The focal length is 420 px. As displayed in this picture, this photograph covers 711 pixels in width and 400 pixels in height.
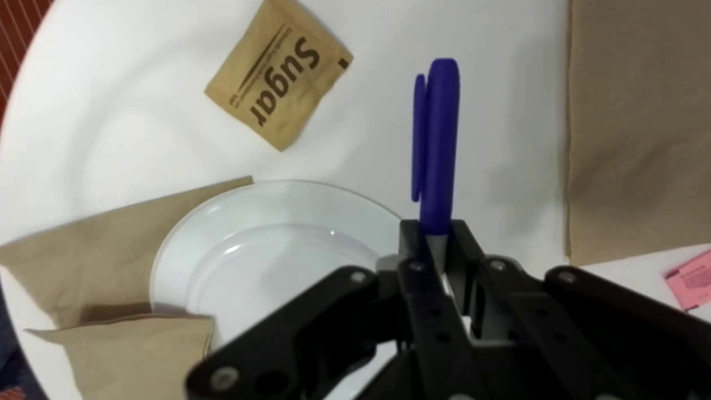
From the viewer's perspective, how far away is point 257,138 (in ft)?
0.715

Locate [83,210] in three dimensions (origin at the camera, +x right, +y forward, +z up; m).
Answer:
(-0.158, 0.242, -0.006)

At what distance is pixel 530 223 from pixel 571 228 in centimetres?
2.1

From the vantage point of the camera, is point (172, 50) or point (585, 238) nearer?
point (172, 50)

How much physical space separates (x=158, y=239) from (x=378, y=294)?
0.175 metres

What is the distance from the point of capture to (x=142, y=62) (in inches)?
8.09

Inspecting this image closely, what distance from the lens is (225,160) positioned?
0.737 feet

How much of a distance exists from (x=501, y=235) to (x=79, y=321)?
0.272 metres

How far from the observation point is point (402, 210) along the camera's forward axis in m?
0.230

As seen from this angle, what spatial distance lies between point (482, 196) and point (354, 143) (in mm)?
74

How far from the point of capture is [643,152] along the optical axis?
0.207 m

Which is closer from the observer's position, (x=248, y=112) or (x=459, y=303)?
(x=459, y=303)

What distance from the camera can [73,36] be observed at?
202mm

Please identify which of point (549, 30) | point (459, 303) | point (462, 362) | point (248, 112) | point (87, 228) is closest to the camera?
point (462, 362)

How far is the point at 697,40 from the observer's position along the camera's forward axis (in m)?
0.185

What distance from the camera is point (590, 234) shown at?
22.6 centimetres

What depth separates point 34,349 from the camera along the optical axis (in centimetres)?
28.5

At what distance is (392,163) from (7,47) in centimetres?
49.2

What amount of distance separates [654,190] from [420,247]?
0.152 meters

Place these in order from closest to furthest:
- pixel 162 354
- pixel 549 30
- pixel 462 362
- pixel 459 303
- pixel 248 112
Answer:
pixel 462 362
pixel 459 303
pixel 549 30
pixel 248 112
pixel 162 354

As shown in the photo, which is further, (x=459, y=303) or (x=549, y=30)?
(x=549, y=30)

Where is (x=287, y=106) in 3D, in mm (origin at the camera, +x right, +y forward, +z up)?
(-34, 209, 47)

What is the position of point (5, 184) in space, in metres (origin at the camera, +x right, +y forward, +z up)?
(-0.199, 0.238, 0.009)
